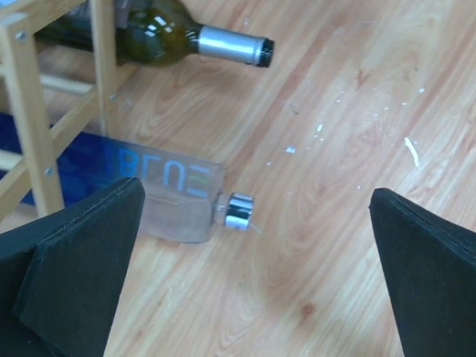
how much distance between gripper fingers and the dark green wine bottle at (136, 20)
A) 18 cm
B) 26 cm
B) 26 cm
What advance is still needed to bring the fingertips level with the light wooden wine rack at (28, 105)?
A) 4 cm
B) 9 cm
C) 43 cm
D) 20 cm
B) 9 cm
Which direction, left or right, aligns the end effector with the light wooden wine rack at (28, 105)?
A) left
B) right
A) left
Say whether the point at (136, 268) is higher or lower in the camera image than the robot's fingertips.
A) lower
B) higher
A) lower
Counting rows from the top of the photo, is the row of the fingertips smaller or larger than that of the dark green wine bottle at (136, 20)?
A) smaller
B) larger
B) larger
